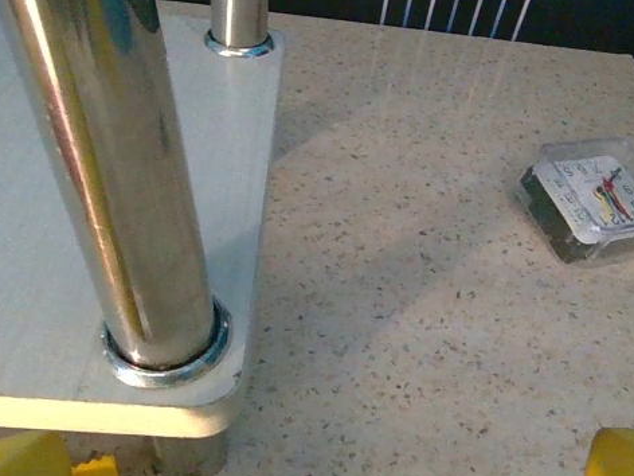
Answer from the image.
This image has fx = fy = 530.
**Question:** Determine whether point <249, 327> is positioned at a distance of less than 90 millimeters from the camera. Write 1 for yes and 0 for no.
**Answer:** 0

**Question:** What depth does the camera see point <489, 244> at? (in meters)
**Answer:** 0.259 meters

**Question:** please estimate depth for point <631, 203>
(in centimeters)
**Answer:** 25.9 centimeters

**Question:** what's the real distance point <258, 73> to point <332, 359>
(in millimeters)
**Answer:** 120 millimeters

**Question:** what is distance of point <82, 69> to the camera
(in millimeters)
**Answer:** 75 millimeters

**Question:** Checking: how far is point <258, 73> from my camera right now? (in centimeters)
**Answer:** 21.9 centimeters

